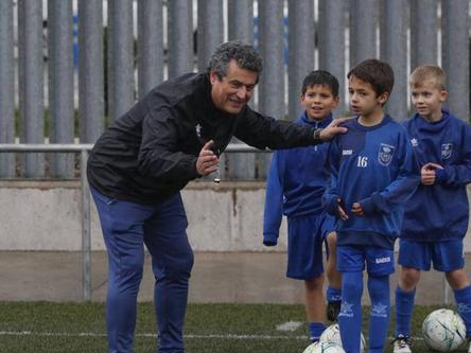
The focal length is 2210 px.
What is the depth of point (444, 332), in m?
12.734
